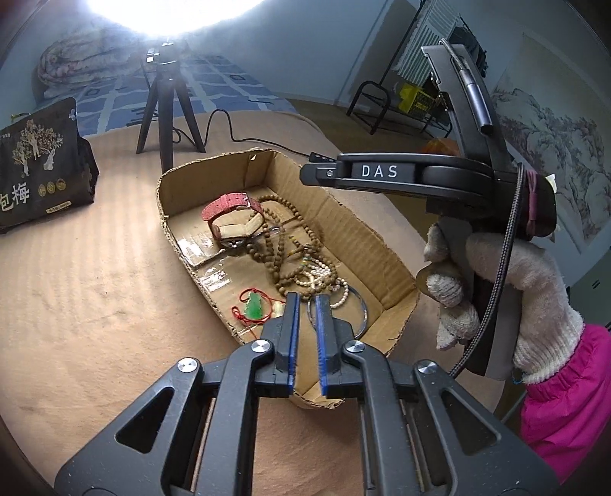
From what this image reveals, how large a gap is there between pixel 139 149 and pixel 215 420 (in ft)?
1.373

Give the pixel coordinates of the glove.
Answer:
(527, 290)

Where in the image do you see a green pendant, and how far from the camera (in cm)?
(255, 307), 21.3 cm

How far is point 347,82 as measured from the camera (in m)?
1.743

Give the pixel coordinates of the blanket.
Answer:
(96,267)

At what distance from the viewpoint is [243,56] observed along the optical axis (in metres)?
1.159

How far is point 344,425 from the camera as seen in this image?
17.0 cm

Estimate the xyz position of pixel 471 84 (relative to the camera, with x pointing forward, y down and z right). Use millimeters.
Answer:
(75, -78, 82)

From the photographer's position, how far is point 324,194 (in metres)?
0.278

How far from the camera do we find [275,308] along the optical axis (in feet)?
0.727

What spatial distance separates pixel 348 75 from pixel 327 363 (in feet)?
7.308

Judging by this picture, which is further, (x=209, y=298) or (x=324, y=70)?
(x=324, y=70)

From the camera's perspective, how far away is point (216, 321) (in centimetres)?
19.8

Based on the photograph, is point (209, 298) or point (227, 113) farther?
point (227, 113)

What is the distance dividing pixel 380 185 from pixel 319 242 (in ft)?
0.621

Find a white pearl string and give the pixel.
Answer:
(325, 275)

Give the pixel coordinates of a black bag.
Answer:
[38,164]

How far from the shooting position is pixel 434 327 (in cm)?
28.0

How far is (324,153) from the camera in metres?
0.475

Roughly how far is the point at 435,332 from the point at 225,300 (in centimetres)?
27.5

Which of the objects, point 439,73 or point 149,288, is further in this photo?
point 149,288

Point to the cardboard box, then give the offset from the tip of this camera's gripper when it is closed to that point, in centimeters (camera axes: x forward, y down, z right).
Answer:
[364,253], offset (13.5, -2.0, 6.7)

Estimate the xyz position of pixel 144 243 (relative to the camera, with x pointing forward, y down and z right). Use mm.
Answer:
(217, 3, -181)
